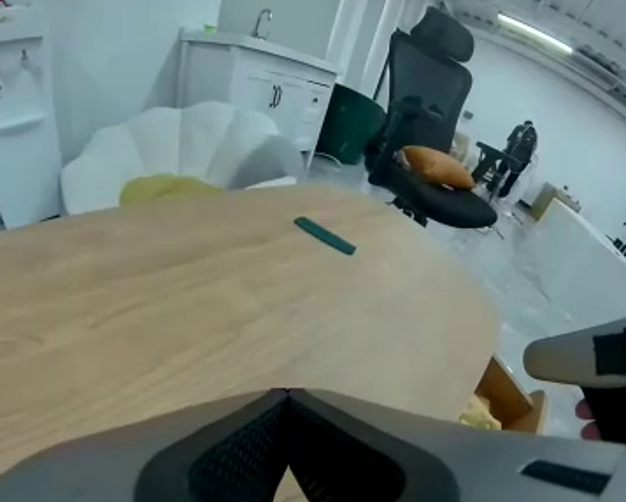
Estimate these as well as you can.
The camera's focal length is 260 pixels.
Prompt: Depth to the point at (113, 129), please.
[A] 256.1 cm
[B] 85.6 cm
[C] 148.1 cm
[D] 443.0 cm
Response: B

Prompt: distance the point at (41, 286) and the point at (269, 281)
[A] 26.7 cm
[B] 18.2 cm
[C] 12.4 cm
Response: A

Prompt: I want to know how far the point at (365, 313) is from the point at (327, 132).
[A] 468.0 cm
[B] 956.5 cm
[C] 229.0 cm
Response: C

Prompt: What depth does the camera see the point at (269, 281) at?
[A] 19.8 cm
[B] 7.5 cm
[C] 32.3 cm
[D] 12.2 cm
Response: C

